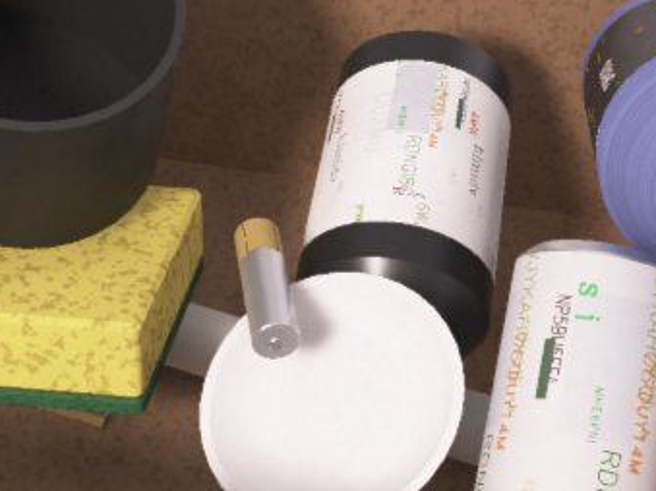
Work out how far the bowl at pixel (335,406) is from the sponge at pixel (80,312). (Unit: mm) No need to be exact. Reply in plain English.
Measured point to point, the bowl at pixel (335,406) and the sponge at pixel (80,312) are 83 millimetres apart.
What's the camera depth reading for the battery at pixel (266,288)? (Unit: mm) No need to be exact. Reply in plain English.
The battery at pixel (266,288) has a depth from the camera of 368 millimetres.
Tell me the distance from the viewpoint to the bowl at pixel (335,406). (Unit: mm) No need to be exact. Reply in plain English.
The range from the camera to the bowl at pixel (335,406) is 375 millimetres.
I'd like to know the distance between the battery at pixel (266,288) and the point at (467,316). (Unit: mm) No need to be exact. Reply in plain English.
The straight-line distance between the battery at pixel (266,288) and the point at (467,316) is 69 millimetres.
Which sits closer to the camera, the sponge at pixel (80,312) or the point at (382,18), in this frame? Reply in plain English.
From the camera's viewpoint, the closer of the sponge at pixel (80,312) and the point at (382,18) is the sponge at pixel (80,312).
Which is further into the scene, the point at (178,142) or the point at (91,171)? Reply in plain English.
When the point at (178,142) and the point at (91,171) are compared by camera distance, the farther is the point at (178,142).
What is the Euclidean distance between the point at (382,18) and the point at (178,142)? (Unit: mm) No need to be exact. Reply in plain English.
The distance of the point at (382,18) from the point at (178,142) is about 118 millimetres.
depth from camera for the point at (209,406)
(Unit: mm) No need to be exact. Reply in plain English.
Measured from the camera, the point at (209,406) is 375 millimetres away.
